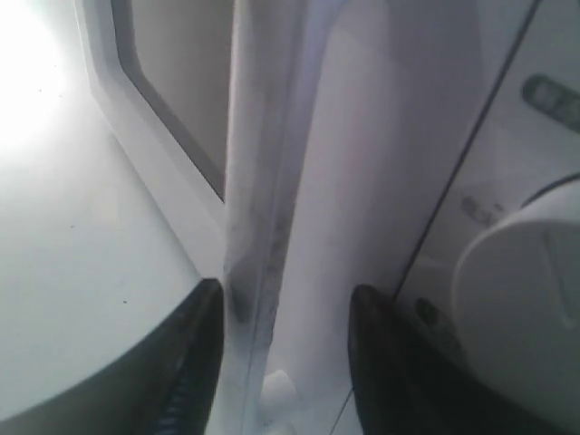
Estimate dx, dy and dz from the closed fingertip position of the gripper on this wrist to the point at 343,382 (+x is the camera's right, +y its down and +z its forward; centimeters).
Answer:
(1.6, 2.2, 1.2)

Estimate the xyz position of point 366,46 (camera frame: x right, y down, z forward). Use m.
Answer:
(0.017, -0.033, 0.096)

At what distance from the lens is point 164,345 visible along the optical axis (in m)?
0.083

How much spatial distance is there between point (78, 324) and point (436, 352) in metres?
0.164

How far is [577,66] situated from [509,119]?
0.013 meters

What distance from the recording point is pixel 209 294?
0.105 metres

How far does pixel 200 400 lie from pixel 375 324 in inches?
1.57

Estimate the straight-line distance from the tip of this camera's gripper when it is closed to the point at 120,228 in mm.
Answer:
150

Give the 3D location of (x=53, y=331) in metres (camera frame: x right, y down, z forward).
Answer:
(-0.100, 0.056, 0.192)

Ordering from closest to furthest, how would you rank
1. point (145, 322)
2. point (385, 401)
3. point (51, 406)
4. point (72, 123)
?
point (51, 406) → point (385, 401) → point (145, 322) → point (72, 123)

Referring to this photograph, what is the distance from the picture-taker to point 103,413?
0.200ft

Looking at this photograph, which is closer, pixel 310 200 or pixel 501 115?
pixel 501 115

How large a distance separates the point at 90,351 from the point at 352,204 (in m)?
0.139

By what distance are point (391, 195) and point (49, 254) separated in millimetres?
187

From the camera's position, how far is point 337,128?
10.9 cm

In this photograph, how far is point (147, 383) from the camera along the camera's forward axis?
0.230 feet

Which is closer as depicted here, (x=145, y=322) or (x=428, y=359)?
(x=428, y=359)

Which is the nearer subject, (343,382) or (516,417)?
(516,417)

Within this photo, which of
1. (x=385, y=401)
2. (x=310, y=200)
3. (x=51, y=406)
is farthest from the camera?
(x=310, y=200)

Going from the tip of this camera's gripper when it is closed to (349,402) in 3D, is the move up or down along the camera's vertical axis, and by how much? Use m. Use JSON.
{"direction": "down", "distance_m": 0.028}

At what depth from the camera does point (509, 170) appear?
76 mm

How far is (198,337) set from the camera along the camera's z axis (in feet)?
0.292

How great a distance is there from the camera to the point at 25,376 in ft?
0.581

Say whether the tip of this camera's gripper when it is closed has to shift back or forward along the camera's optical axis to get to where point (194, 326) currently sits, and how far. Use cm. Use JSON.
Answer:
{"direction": "back", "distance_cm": 3.0}

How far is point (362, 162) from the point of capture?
0.345 ft

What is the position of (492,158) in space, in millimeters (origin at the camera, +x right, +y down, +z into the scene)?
(36, -7, 79)

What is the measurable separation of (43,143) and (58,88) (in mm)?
75
